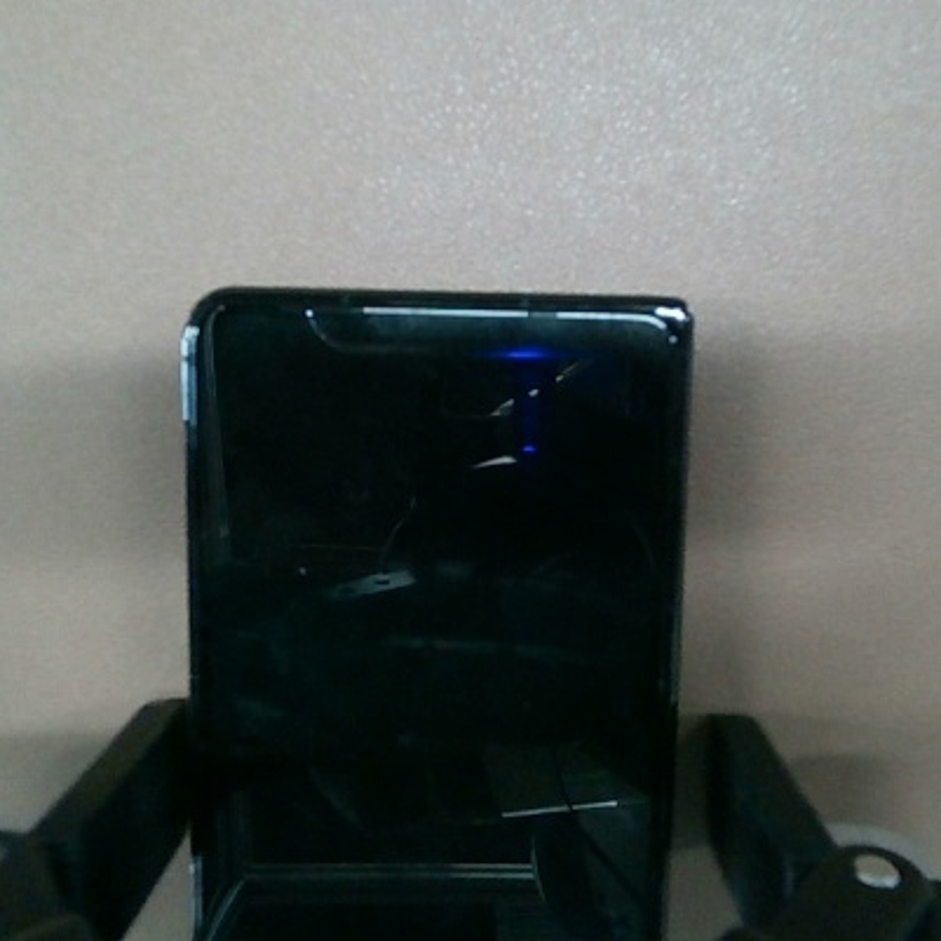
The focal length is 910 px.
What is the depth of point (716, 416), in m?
0.135
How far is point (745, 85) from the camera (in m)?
0.129
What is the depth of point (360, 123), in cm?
13.2
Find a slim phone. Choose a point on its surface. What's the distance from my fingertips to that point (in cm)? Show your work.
Where the fingertips would meet: at (450, 731), depth ≈ 16.4 cm
Slim phone: at (435, 615), depth ≈ 12.7 cm
Ahead = object depth − fingertip depth = 12.7 − 16.4 = -3.7 cm
Right of the fingertips ≈ 0.0 cm
Down from the fingertips ≈ -3.1 cm
Distance = √(ahead² + right² + down²) = √((-3.7)² + 0.0² + (-3.1)²) = 4.8 cm
